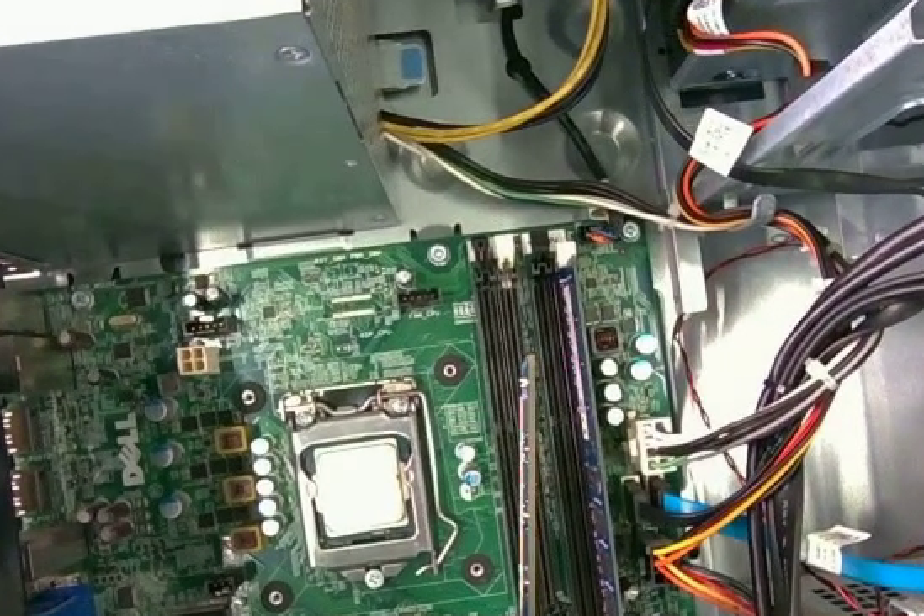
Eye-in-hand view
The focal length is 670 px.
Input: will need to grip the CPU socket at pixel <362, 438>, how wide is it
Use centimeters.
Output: roughly 5.0 cm
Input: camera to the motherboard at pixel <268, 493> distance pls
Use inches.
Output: roughly 9.5 in
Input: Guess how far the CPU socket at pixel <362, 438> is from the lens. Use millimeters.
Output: roughly 243 mm
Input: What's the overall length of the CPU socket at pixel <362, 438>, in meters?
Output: roughly 0.071 m
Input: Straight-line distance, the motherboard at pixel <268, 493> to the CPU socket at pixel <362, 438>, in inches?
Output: roughly 1.5 in
